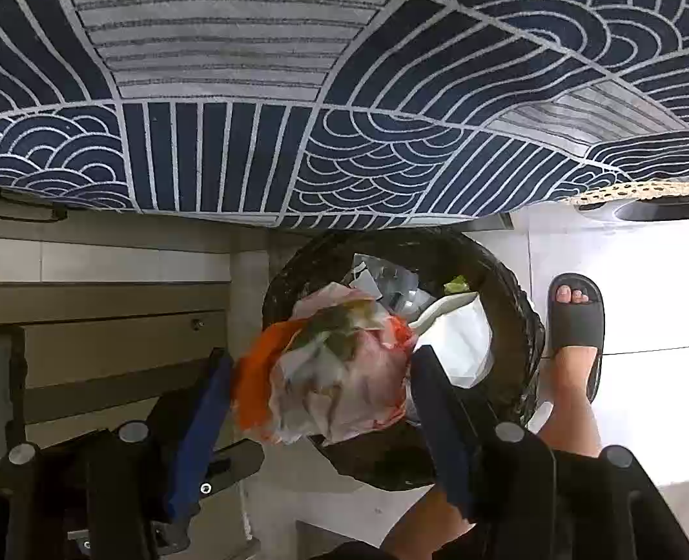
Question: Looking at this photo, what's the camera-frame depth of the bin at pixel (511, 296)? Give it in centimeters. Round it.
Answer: The bin at pixel (511, 296) sits 31 centimeters from the camera.

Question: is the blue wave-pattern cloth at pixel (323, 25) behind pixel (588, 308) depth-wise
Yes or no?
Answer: No

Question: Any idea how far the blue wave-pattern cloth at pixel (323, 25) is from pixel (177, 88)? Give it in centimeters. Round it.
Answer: Measured in 3D, the distance from the blue wave-pattern cloth at pixel (323, 25) to pixel (177, 88) is 6 centimeters.

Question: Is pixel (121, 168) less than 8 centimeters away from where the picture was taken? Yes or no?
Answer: No

